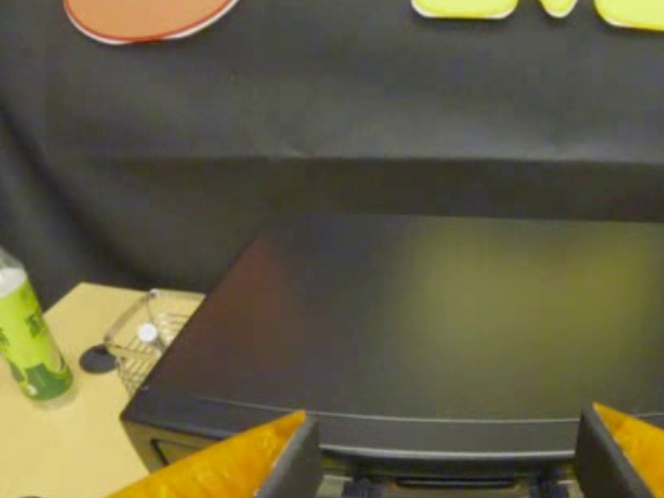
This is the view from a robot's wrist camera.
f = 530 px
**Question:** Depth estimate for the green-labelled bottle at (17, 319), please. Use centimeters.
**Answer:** Approximately 39.8 cm

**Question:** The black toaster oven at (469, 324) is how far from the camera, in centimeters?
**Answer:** Approximately 24.6 cm

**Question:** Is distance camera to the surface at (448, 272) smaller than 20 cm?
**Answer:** No

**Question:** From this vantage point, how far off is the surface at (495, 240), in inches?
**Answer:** Approximately 12.8 in

